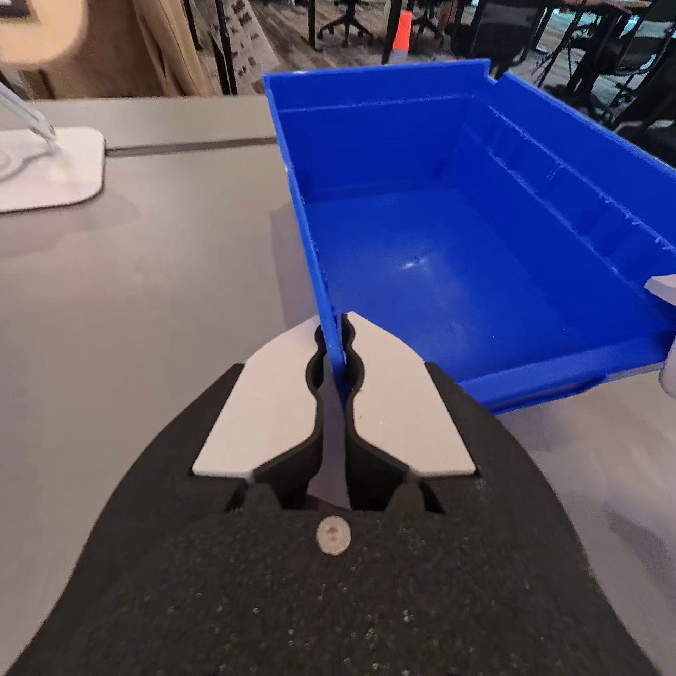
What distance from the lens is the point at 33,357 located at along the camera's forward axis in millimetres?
192

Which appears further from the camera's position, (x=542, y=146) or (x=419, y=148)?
(x=419, y=148)

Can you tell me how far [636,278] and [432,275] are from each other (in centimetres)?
12.8

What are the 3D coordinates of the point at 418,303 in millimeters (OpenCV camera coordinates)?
(66, -28, 234)

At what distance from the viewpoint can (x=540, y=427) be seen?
197 millimetres

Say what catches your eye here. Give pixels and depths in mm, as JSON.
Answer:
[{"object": "empty blue plastic bin", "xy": [475, 292], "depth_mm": 241}, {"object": "grey bench", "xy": [146, 292], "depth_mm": 232}]

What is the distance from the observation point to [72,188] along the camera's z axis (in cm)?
29.1

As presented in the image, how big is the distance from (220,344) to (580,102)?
402.0cm

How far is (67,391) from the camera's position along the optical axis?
0.597ft

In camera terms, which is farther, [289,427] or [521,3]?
[521,3]

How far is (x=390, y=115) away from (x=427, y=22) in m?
5.223

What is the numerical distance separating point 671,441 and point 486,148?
0.921 feet

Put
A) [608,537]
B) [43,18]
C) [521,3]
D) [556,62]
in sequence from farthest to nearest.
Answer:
[556,62] → [521,3] → [43,18] → [608,537]

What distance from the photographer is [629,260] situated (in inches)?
7.08

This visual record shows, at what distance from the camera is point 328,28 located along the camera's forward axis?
3.426m

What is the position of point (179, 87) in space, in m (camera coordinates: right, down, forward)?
(-0.699, -1.100, 1.248)

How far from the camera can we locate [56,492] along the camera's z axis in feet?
0.498

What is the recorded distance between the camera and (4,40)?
0.187 meters
